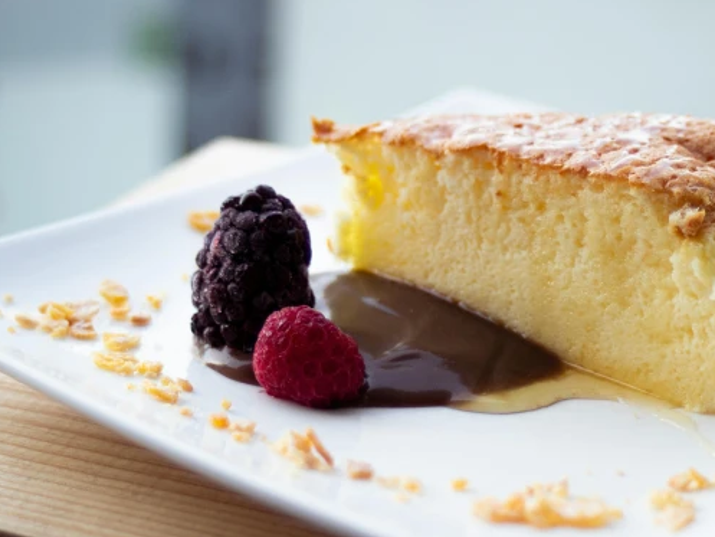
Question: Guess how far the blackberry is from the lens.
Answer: roughly 314 mm

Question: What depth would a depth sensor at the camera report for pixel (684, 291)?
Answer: roughly 306 mm

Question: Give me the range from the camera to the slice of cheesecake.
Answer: roughly 316 mm

